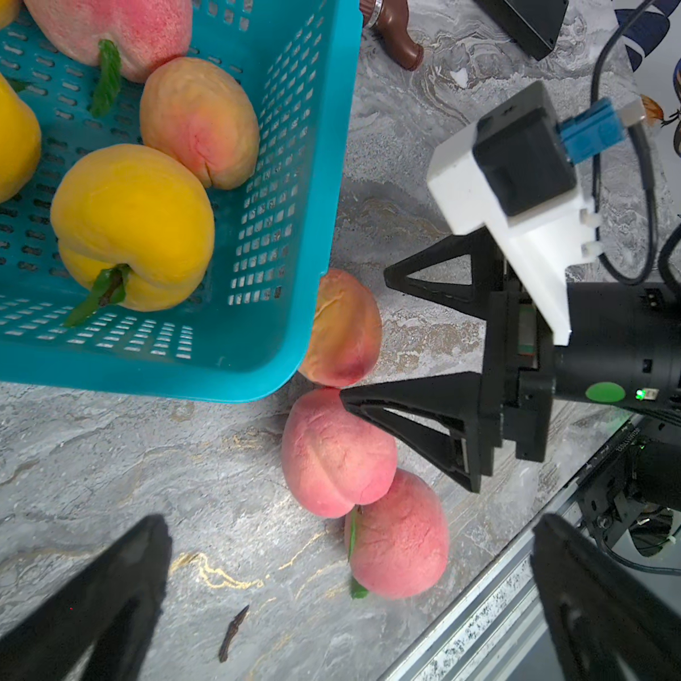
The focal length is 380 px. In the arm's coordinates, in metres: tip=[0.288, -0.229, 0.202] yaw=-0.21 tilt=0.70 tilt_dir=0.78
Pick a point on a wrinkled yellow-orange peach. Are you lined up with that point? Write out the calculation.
Wrinkled yellow-orange peach: at (346, 336)
Where the gripper would land if lowered vertically: (241, 424)
Offset right in the picture ≈ 0.050 m
Offset up in the picture ≈ 0.055 m
Picture right, in the arm's axes = (cos(yaw), sin(yaw)) = (cos(-0.21), sin(-0.21)) = (0.978, -0.208)
Picture up, in the arm's axes = (-sin(yaw), cos(yaw)) = (0.208, 0.978)
Move = offset right · picture right + offset up · picture up = 0.050 · (0.978, -0.208) + 0.055 · (0.208, 0.978) = (0.060, 0.043) m
New position = tip + move = (0.288, -0.229) + (0.060, 0.043) = (0.348, -0.186) m
Distance to move = √(0.060² + 0.043²) = 0.074 m
Lined up (within 0.02 m)? 0.074 ≥ 0.02, so no
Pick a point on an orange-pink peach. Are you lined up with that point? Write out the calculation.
Orange-pink peach: at (338, 457)
Where the gripper would land if lowered vertically: (241, 424)
Offset right in the picture ≈ 0.044 m
Offset up in the picture ≈ -0.011 m
Picture right, in the arm's axes = (cos(yaw), sin(yaw)) = (cos(-0.21), sin(-0.21)) = (0.978, -0.208)
Picture up, in the arm's axes = (-sin(yaw), cos(yaw)) = (0.208, 0.978)
Move = offset right · picture right + offset up · picture up = 0.044 · (0.978, -0.208) + (-0.011) · (0.208, 0.978) = (0.041, -0.020) m
New position = tip + move = (0.288, -0.229) + (0.041, -0.020) = (0.329, -0.249) m
Distance to move = √(0.041² + (-0.020)²) = 0.046 m
Lined up (within 0.02 m)? 0.046 ≥ 0.02, so no
